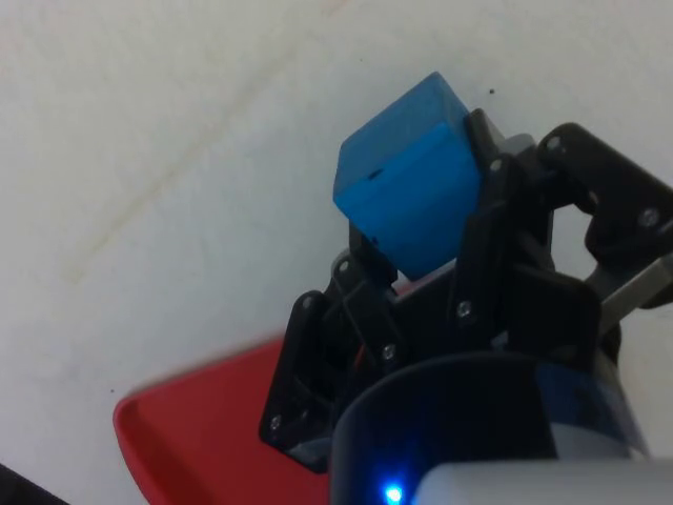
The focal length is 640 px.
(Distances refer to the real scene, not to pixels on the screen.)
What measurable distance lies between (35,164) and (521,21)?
32.8 centimetres

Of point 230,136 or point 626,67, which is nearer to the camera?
point 626,67

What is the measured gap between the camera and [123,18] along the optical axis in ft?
1.263

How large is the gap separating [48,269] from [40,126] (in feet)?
0.378

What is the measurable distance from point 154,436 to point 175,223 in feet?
0.707

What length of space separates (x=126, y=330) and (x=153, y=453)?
0.412 feet

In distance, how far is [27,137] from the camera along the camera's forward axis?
0.432 m

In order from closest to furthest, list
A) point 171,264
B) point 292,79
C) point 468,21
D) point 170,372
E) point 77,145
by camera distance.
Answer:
point 468,21 → point 292,79 → point 77,145 → point 171,264 → point 170,372

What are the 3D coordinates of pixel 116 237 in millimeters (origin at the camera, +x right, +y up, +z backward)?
(-161, 20, -467)

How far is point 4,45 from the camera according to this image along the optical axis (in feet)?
1.313

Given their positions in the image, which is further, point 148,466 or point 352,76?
point 148,466

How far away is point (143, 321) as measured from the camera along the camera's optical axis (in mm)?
506

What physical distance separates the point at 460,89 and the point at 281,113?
111 millimetres

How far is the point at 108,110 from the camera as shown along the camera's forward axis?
1.366ft

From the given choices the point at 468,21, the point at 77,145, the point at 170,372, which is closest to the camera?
the point at 468,21

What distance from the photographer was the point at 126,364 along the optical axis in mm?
532

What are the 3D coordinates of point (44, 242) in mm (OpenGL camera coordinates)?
(-217, 16, -476)

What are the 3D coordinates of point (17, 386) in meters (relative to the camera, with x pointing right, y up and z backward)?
(-0.278, -0.106, -0.558)

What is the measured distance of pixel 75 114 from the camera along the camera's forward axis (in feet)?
1.378

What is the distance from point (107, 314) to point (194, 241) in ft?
0.341

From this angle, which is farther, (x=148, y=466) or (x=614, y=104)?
(x=148, y=466)

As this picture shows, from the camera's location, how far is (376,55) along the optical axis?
382 millimetres

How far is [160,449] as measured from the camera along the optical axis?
0.570m
